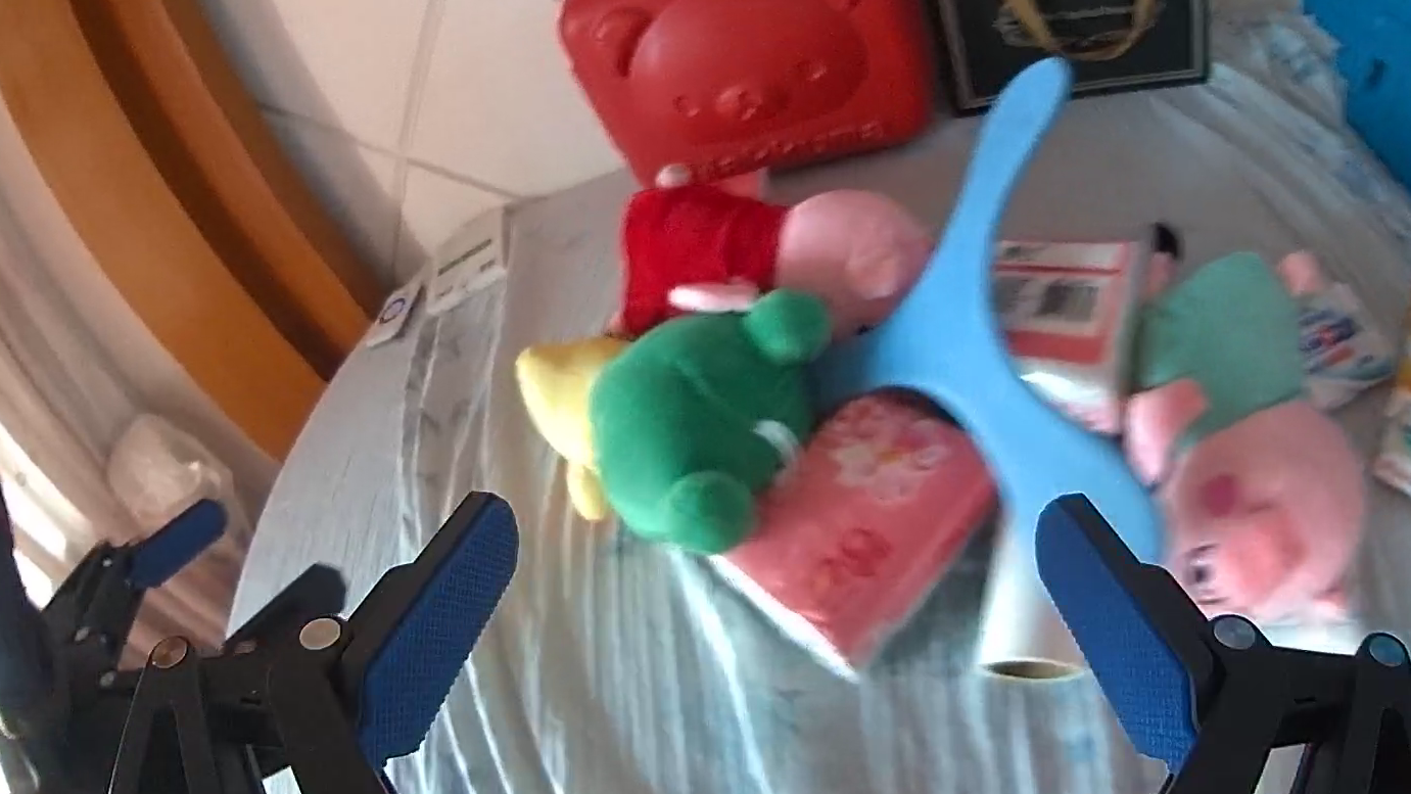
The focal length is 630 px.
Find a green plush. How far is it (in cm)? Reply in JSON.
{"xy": [696, 416], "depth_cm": 26.0}
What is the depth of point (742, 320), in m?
0.286
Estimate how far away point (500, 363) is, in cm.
48.4
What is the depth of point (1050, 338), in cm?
24.8
